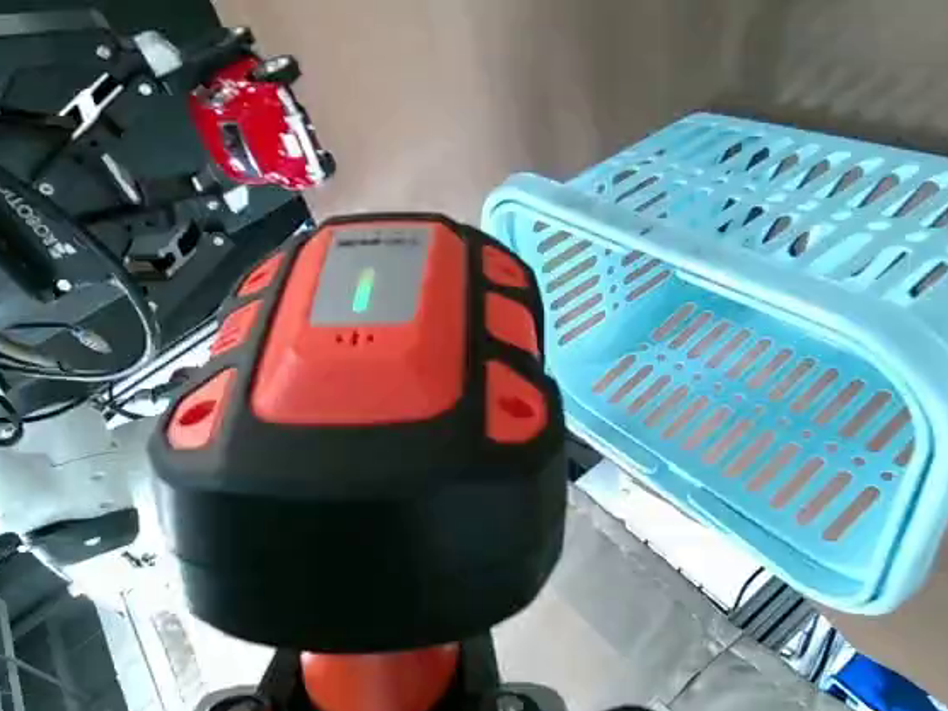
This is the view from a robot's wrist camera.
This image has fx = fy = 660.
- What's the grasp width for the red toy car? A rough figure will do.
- roughly 6 centimetres
